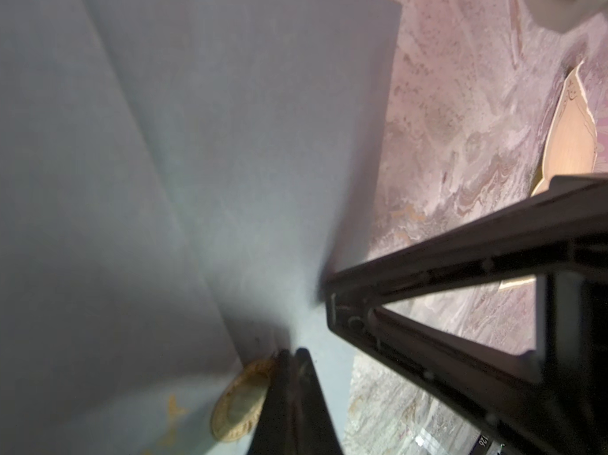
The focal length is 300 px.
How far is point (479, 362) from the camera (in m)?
0.085
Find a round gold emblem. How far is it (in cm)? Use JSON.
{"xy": [238, 406], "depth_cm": 8.9}
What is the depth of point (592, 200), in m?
0.067
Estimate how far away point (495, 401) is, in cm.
7.3
